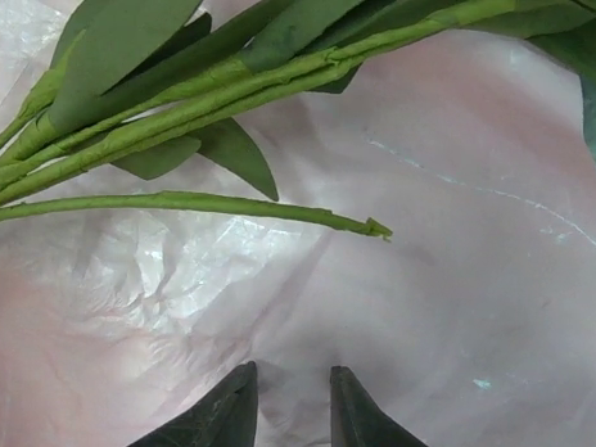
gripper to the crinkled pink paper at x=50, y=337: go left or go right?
left

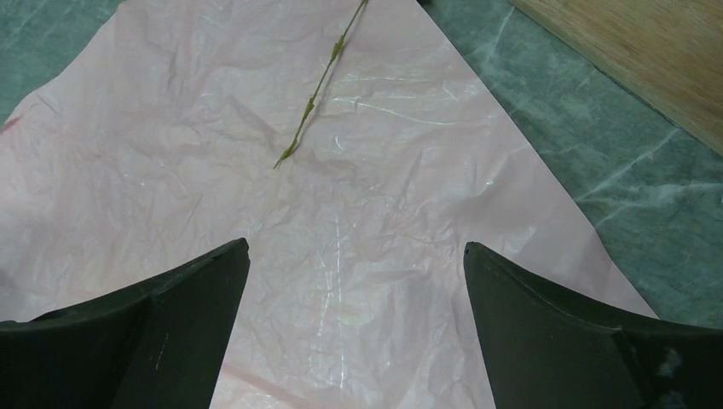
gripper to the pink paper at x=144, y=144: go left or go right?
left

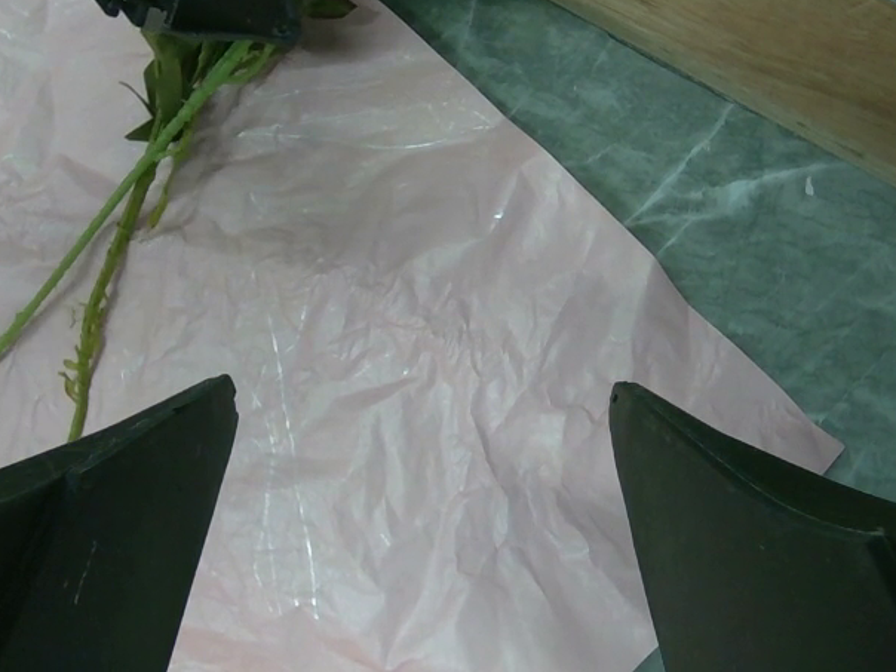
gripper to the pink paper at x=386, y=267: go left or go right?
left

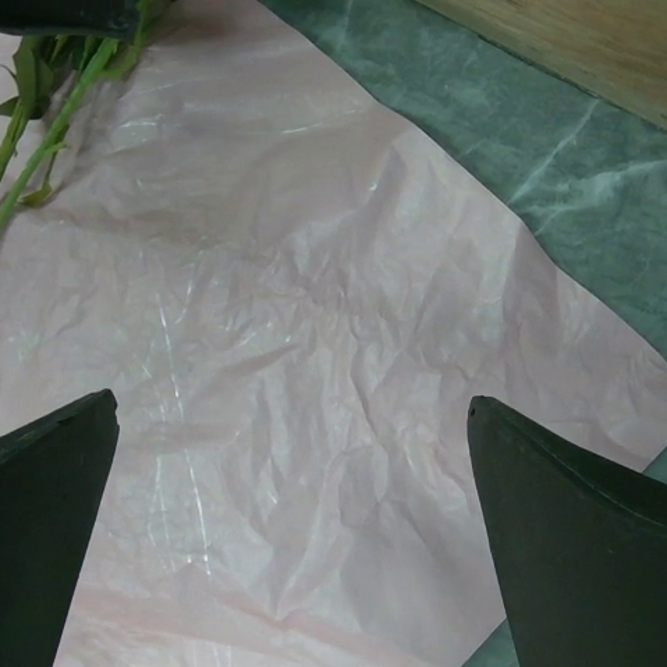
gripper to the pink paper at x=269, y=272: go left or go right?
left

